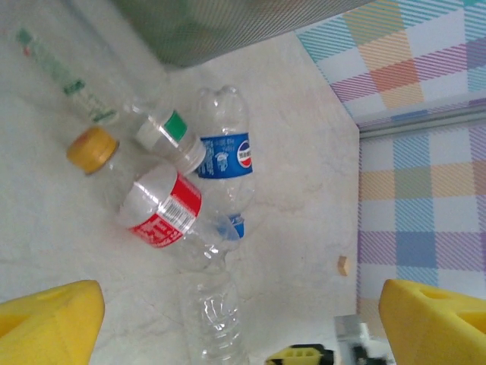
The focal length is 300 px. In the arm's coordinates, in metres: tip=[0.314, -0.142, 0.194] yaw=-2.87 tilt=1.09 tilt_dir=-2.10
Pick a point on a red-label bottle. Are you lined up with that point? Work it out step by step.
Red-label bottle: pixel (161, 207)
Spot straight below the gripper: (26, 272)
Gap right in the picture ≈ 0.057 m
Gap up in the picture ≈ 0.042 m
Picture right, in the arm's axes = (cos(yaw), sin(yaw)) = (cos(-2.87), sin(-2.87)) = (-0.963, -0.268)
Picture up, in the arm's axes = (-sin(yaw), cos(yaw)) = (0.268, -0.963)
Move = gap right × picture right + gap up × picture up = 0.057 × (-0.963, -0.268) + 0.042 × (0.268, -0.963) = (-0.044, -0.056) m
Target = tip + move = (0.314, -0.142) + (-0.044, -0.056) = (0.270, -0.198) m
Length of the move = √((-0.044)² + (-0.056)²) = 0.071 m
Lined up (within 0.02 m)? 0.071 ≥ 0.02, so no
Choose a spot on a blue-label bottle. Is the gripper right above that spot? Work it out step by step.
Blue-label bottle: pixel (225, 156)
Spot straight below the gripper: (26, 272)
Gap right in the picture ≈ 0.134 m
Gap up in the picture ≈ 0.100 m
Picture right, in the arm's axes = (cos(yaw), sin(yaw)) = (cos(-2.87), sin(-2.87)) = (-0.963, -0.268)
Picture up, in the arm's axes = (-sin(yaw), cos(yaw)) = (0.268, -0.963)
Move = gap right × picture right + gap up × picture up = 0.134 × (-0.963, -0.268) + 0.100 × (0.268, -0.963) = (-0.102, -0.132) m
Target = tip + move = (0.314, -0.142) + (-0.102, -0.132) = (0.212, -0.274) m
Length of the move = √((-0.102)² + (-0.132)²) = 0.167 m
Lined up (within 0.02 m)? 0.167 ≥ 0.02, so no
